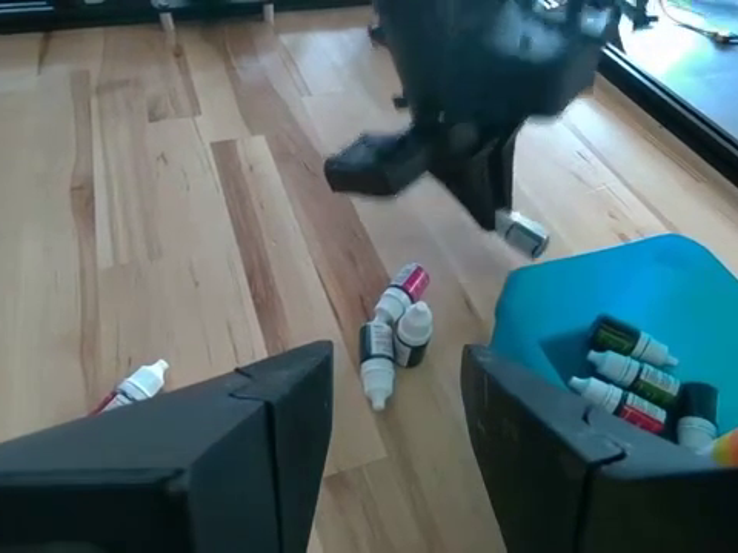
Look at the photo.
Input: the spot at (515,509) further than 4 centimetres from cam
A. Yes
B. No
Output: A. Yes
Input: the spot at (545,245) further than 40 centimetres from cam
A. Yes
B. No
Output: B. No
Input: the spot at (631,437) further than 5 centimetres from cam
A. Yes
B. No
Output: A. Yes
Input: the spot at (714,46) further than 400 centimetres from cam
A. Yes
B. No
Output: B. No
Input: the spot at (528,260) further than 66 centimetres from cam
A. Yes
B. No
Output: B. No
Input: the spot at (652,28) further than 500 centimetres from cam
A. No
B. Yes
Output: A. No
